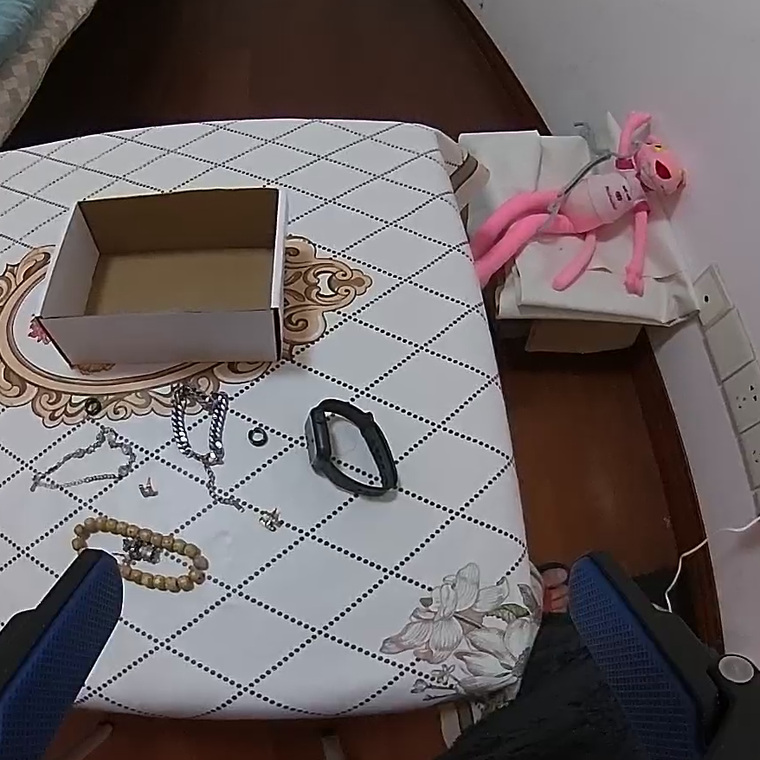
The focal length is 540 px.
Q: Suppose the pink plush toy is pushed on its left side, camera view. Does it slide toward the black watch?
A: No
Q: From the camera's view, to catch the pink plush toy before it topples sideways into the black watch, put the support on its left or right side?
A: Left
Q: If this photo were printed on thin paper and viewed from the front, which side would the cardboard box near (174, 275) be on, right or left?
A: Left
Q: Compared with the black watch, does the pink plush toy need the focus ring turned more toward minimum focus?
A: No
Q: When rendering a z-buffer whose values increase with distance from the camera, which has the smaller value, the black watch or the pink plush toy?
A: The black watch
